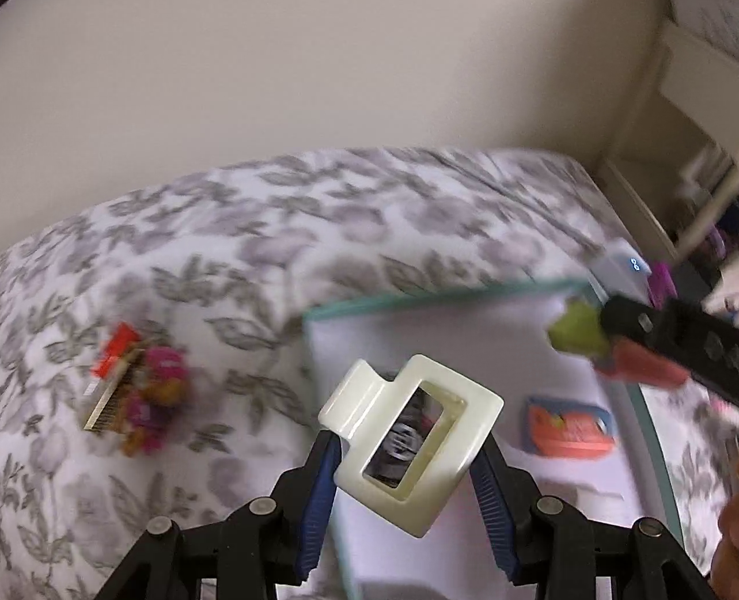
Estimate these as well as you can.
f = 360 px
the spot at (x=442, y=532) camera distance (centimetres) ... 17.7
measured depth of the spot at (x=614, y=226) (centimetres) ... 35.1
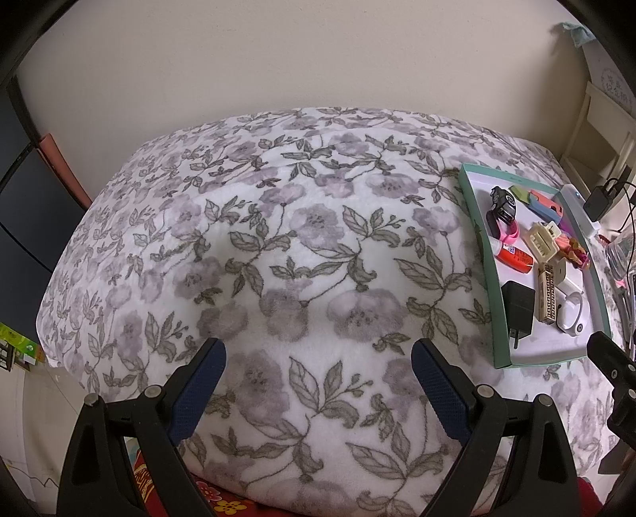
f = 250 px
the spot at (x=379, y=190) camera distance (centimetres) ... 31.8
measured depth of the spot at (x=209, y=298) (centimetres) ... 26.4
